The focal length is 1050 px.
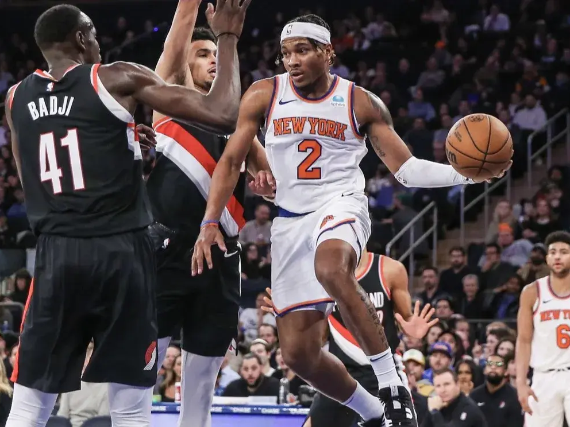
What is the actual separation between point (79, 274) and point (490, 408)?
6999mm

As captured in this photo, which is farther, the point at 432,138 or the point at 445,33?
the point at 445,33

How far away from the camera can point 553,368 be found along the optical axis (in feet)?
32.6

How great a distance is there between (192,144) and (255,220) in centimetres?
1085

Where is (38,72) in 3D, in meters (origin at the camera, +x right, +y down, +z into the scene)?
(-1.18, -0.68, 4.98)

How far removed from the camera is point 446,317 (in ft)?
44.2

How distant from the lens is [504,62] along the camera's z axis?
66.4 ft

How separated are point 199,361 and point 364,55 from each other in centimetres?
1656

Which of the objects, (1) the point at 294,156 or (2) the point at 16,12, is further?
(2) the point at 16,12

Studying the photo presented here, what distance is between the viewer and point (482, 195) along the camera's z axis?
58.7 ft

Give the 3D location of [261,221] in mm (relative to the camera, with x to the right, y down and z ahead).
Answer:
(-388, 136, 16996)

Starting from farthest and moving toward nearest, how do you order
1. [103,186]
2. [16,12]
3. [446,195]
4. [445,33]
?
[16,12] > [445,33] > [446,195] > [103,186]

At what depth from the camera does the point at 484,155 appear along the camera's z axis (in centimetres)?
595

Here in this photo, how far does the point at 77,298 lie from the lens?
4773 mm

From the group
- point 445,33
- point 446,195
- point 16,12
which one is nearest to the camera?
point 446,195

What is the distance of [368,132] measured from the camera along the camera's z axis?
6499 mm

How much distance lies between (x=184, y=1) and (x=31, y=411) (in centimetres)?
257

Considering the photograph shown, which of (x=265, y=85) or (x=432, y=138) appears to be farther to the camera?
(x=432, y=138)

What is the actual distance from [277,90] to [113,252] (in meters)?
2.20

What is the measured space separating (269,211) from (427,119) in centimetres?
408

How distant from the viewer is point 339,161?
6.44m

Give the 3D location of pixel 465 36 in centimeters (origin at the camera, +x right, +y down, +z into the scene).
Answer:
(369, -362, 2143)

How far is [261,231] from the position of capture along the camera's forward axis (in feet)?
55.6
